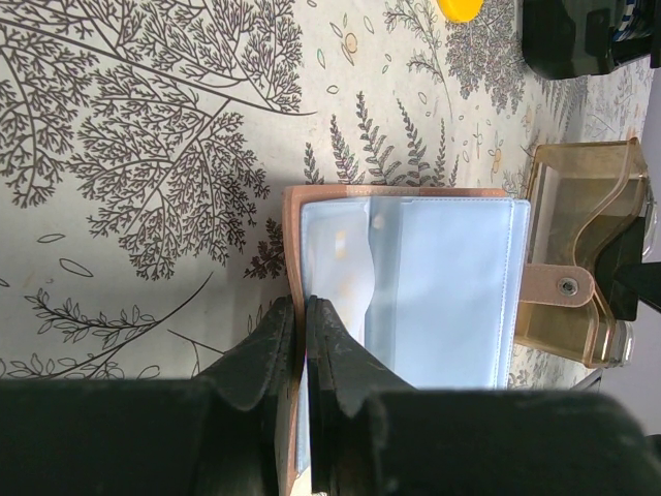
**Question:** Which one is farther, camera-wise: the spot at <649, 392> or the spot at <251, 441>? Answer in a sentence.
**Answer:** Of the spot at <649, 392> and the spot at <251, 441>, the camera is farther from the spot at <649, 392>.

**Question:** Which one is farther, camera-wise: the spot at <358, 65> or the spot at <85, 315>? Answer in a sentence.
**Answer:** Of the spot at <358, 65> and the spot at <85, 315>, the camera is farther from the spot at <358, 65>.

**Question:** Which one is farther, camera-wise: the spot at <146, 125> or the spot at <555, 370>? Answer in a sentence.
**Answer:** Of the spot at <146, 125> and the spot at <555, 370>, the camera is farther from the spot at <555, 370>.

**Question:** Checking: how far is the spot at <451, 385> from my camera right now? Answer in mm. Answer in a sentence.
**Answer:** The spot at <451, 385> lies at roughly 208 mm from the camera.

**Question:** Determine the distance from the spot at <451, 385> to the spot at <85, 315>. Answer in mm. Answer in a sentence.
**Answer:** The vector from the spot at <451, 385> to the spot at <85, 315> has a length of 161 mm.

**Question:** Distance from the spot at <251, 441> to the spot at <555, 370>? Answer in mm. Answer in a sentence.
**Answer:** The spot at <555, 370> and the spot at <251, 441> are 551 mm apart.

